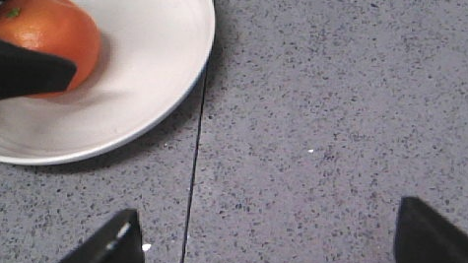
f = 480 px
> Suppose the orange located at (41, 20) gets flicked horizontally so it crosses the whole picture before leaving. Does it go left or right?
Right.
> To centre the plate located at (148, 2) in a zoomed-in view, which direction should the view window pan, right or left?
Left.
